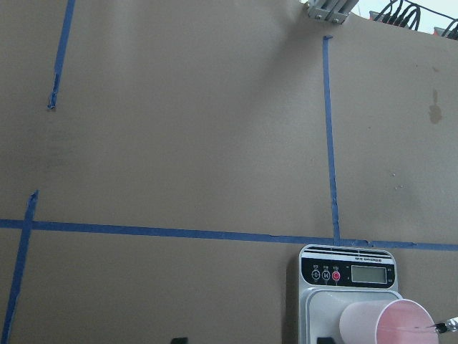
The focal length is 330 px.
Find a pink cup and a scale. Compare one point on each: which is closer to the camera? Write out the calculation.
Pink cup: at (373, 320), depth ≈ 34.5 cm
Scale: at (338, 276), depth ≈ 44.4 cm
Compare the depths: 34.5 < 44.4
Answer: pink cup
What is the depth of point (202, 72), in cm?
49.2
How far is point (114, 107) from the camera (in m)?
0.446
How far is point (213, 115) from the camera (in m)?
0.479
